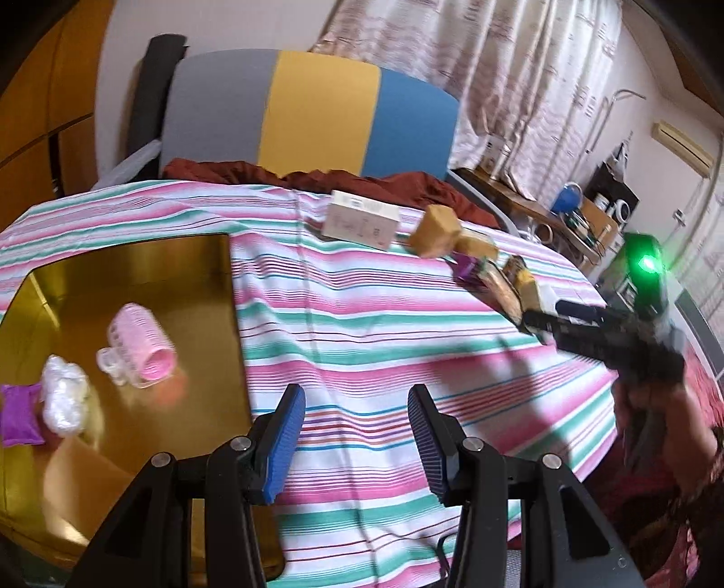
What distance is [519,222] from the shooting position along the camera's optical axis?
111.0 cm

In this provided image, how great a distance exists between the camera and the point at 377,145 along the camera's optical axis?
0.88 meters

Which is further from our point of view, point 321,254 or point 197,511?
point 321,254

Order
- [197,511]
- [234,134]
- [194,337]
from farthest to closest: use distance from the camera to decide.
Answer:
[234,134]
[194,337]
[197,511]

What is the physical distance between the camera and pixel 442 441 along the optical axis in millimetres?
78

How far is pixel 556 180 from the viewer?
1.29m

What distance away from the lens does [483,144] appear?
1.10 m

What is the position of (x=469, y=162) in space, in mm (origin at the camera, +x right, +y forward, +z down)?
(558, 1145, -757)

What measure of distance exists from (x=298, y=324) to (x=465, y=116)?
1.35 metres

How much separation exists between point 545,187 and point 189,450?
195.6 cm

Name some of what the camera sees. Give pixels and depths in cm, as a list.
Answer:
- striped cloth (362, 326): 27.2 cm

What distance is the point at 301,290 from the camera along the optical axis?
27.7 cm

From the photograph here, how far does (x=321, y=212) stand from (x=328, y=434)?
14.04 inches

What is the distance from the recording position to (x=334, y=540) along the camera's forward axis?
5.19 inches

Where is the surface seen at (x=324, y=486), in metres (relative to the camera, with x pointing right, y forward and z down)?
(-0.021, 0.156, 0.110)

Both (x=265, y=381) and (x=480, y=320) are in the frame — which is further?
(x=480, y=320)

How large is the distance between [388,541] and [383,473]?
5.1 centimetres

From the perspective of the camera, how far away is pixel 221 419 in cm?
17.3
